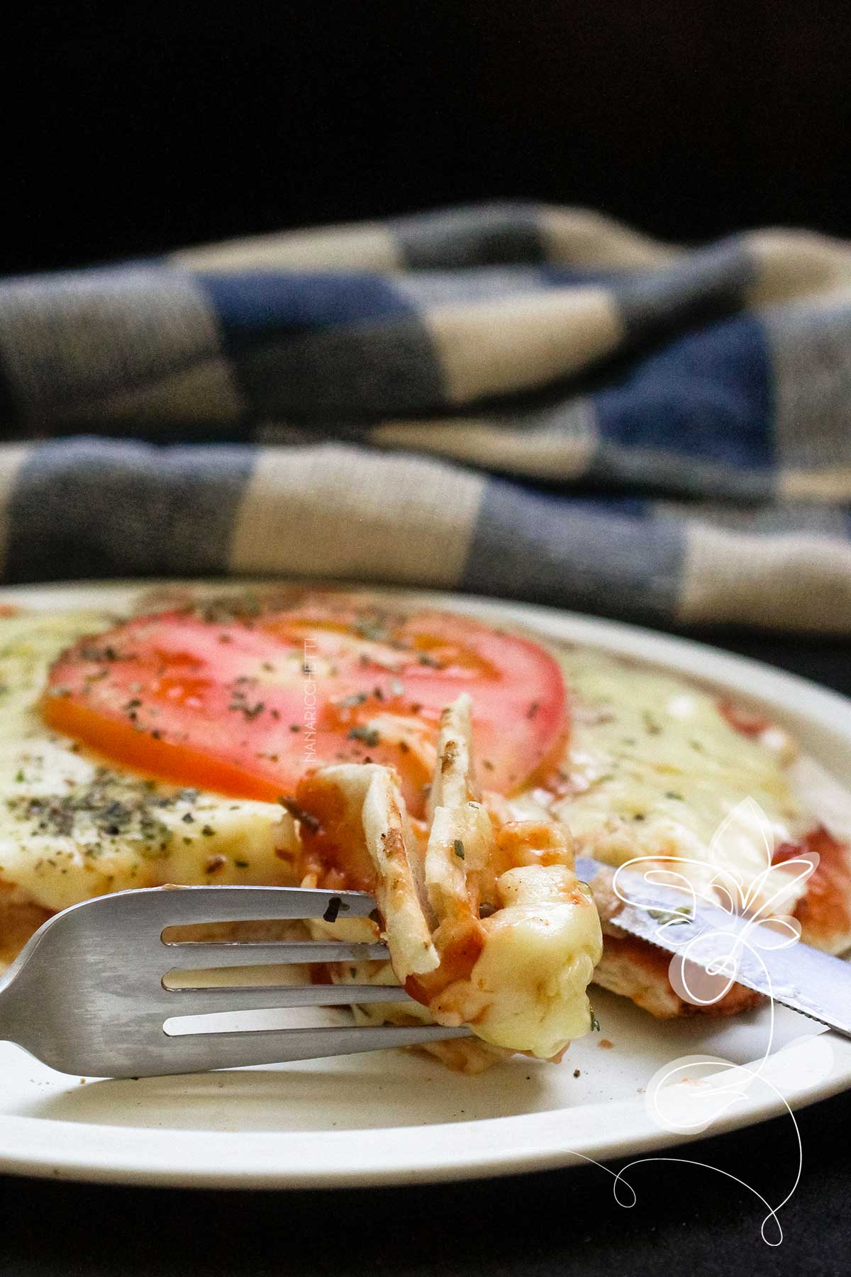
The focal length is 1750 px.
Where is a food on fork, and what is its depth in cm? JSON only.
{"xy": [463, 899], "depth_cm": 20.6}
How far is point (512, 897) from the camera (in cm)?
21.0
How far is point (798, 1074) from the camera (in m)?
0.20
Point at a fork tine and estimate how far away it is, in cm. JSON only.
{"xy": [286, 1045], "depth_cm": 21.3}
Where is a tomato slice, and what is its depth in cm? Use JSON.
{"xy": [306, 694], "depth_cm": 26.4}
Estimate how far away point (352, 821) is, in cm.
22.4
